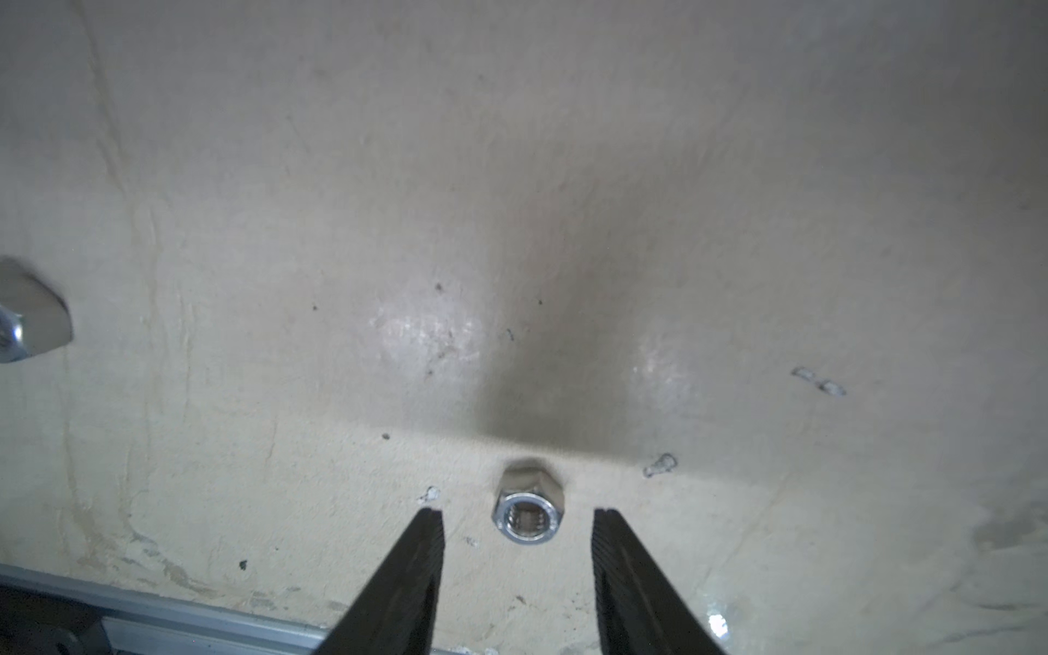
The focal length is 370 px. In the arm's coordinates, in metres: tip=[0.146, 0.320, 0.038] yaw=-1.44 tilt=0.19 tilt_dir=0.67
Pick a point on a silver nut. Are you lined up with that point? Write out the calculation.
Silver nut: at (529, 506)
Where the gripper would land: (528, 459)
Error right in the picture ≈ 0.001 m
Error up in the picture ≈ -0.013 m
Picture right, in the arm's axes = (cos(yaw), sin(yaw)) = (cos(-1.44), sin(-1.44)) = (0.130, -0.991)
Picture up, in the arm's axes = (-sin(yaw), cos(yaw)) = (0.991, 0.130)
Move = error right × picture right + error up × picture up = 0.001 × (0.130, -0.991) + (-0.013) × (0.991, 0.130) = (-0.013, -0.003) m
New position = tip + move = (0.146, 0.320) + (-0.013, -0.003) = (0.133, 0.317) m
Distance to move = √((-0.013)² + (-0.003)²) = 0.013 m
Lined up (within 0.02 m)? 0.013 < 0.02, so yes
